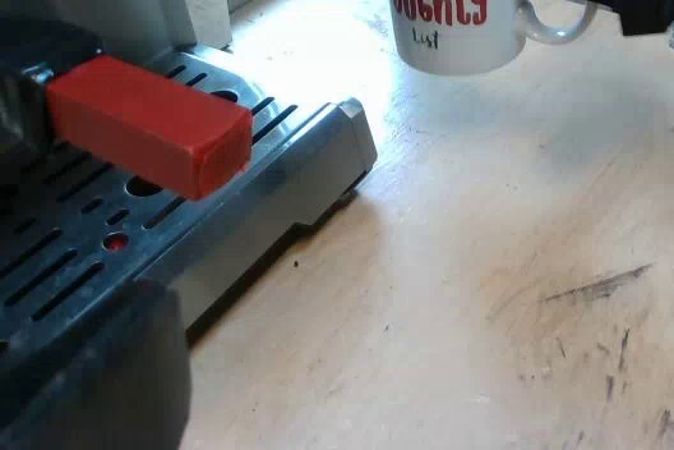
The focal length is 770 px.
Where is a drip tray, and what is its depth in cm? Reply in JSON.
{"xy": [86, 226], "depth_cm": 34.5}
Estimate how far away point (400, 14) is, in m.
0.441
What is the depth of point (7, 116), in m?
0.190
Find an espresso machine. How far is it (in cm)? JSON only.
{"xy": [157, 168], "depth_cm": 17.5}
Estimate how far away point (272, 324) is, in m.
0.377
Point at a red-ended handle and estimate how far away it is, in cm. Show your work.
Position in the image: (183, 137)
Opposite edges: (52, 80), (243, 165)
Span in the image = √((243 − 52)² + (165 − 80)²) = 209 px
Physical span ≈ 4.9 cm
Depth = focal length × physical span ÷ span in the image = 770 × 4.9 ÷ 209 = 18.1 cm
